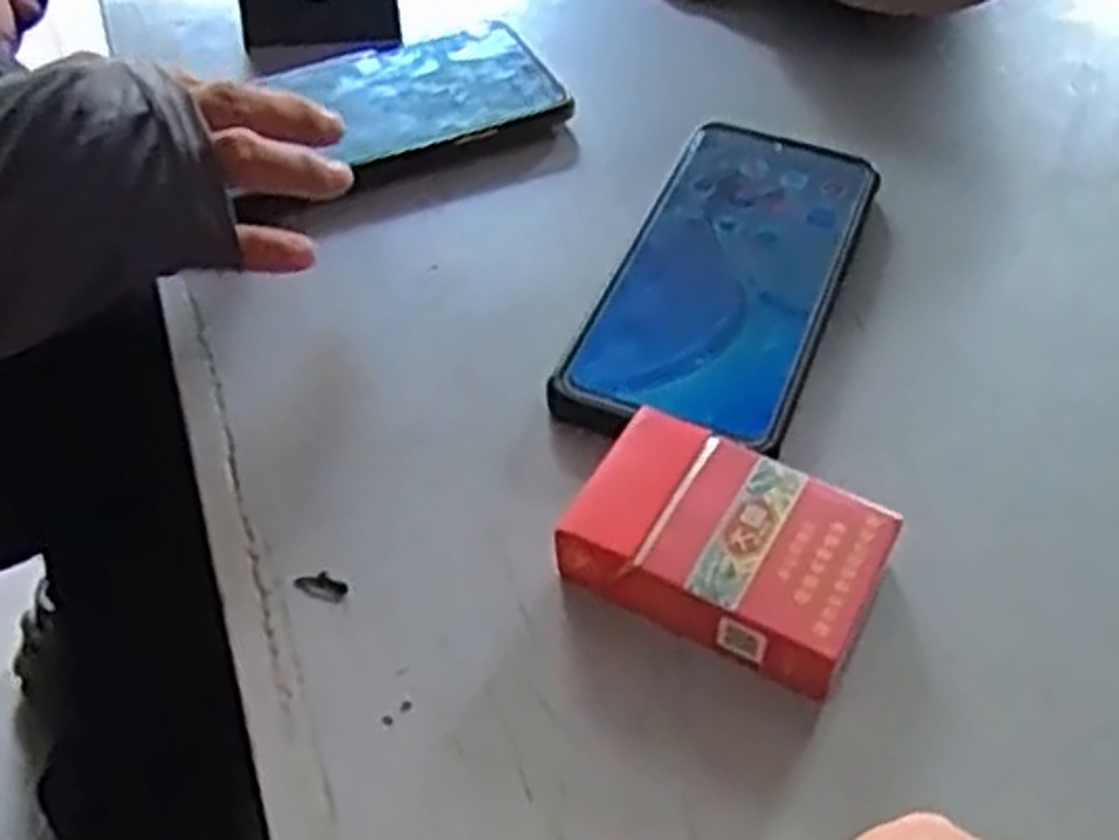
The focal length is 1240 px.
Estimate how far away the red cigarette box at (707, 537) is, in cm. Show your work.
Edges: (583, 485), (864, 620)
Real size across the view: about 9.3 cm
Size in the image = sqrt((864 - 583)^2 + (620 - 485)^2) = 312 px
Distance = focal length * real size / size in the image = 1240 * 9.3 / 312 = 37.0 cm
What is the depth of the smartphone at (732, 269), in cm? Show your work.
Edges: (730, 125), (612, 436)
Real size across the view: about 12.4 cm
Size in the image = sqrt((730 - 612)^2 + (436 - 125)^2) = 333 px
Distance = focal length * real size / size in the image = 1240 * 12.4 / 333 = 46.2 cm
